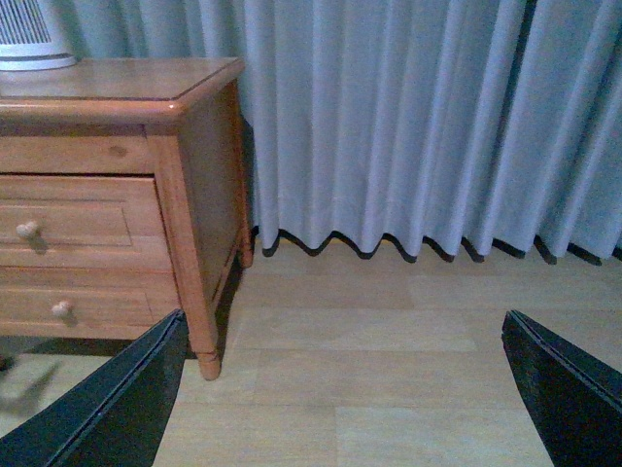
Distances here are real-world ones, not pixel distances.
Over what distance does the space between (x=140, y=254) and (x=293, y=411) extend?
0.37 meters

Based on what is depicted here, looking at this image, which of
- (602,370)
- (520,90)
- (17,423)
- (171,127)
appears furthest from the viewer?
(520,90)

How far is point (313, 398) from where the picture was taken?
2.279 ft

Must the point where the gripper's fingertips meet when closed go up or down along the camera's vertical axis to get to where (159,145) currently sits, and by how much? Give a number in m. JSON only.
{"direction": "up", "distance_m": 0.137}

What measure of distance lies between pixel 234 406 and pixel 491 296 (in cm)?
64.3

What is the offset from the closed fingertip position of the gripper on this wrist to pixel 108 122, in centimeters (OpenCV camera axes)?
(-24.9, -16.0, 35.6)

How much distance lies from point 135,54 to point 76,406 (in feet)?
3.03

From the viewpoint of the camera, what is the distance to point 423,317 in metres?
0.87

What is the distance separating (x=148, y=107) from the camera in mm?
446

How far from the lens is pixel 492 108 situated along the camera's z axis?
0.83m

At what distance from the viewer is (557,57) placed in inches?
31.96

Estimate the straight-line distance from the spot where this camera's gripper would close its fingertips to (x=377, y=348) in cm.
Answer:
73.7

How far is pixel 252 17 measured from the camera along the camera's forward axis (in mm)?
755

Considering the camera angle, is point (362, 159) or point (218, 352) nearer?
point (218, 352)

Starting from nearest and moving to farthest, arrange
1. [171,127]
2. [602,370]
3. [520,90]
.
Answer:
[602,370]
[171,127]
[520,90]

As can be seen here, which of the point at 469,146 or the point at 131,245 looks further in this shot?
the point at 469,146

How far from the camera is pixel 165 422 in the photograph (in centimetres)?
9.0

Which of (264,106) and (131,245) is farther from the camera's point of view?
(264,106)

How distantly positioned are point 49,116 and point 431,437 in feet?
2.35

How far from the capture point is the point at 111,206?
0.53m

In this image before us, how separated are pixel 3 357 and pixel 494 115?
1133mm

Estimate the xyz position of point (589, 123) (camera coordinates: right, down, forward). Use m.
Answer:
(0.622, -0.257, 0.857)

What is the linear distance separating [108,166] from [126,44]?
46.8 cm

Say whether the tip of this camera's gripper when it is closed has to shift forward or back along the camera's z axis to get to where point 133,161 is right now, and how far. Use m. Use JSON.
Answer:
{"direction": "forward", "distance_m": 0.399}

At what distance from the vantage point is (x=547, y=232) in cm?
104.1

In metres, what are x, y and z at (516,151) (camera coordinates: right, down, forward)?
(0.488, -0.207, 0.915)

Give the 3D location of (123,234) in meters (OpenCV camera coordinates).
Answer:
(-0.266, -0.004, 0.548)
